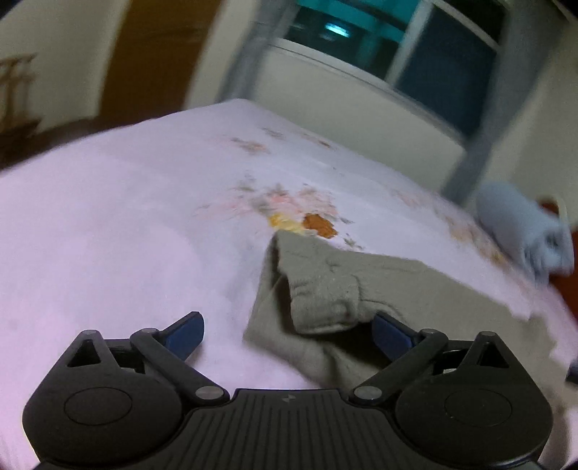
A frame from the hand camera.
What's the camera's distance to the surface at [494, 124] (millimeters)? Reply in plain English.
From the viewpoint of this photo, the surface at [494, 124] is 1380 millimeters away.
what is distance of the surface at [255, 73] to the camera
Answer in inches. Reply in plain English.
From the lens, the surface at [255, 73] is about 55.3 inches away.
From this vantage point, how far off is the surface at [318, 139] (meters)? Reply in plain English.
The distance from the camera to the surface at [318, 139] is 1.096 meters.
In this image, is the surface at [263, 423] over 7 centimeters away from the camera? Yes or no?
no
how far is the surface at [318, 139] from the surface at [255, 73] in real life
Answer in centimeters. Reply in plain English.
The distance of the surface at [255, 73] from the surface at [318, 139] is about 76.8 centimeters.
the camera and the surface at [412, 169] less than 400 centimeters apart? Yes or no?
yes
